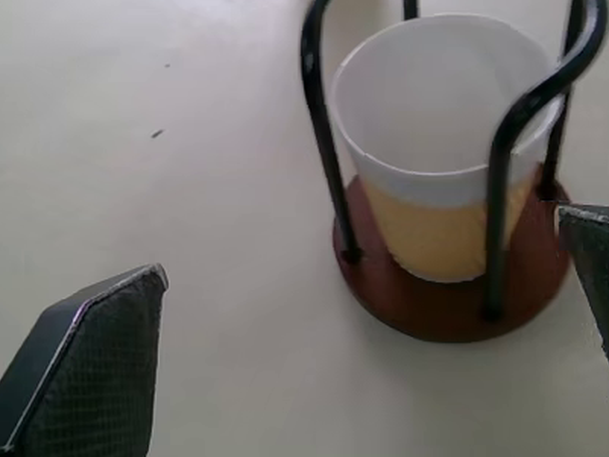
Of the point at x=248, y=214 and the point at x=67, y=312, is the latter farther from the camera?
No.
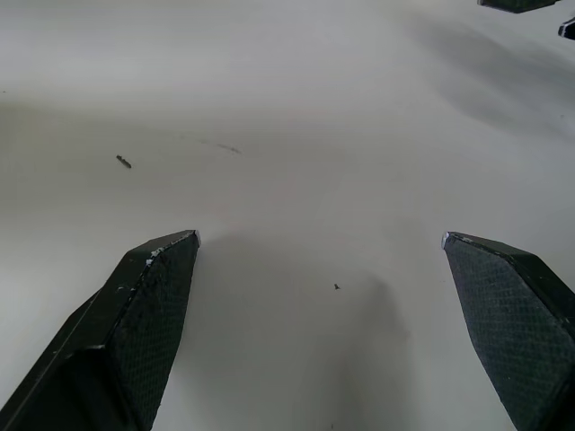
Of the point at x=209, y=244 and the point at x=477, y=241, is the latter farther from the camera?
No.
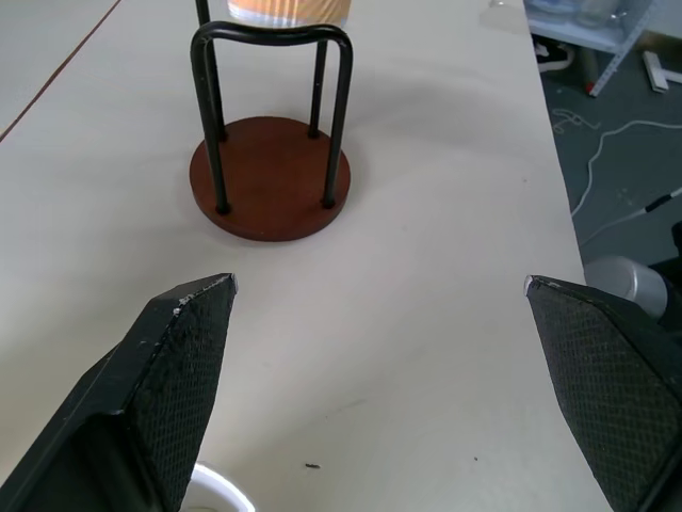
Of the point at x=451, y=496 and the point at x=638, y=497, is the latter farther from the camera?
No.
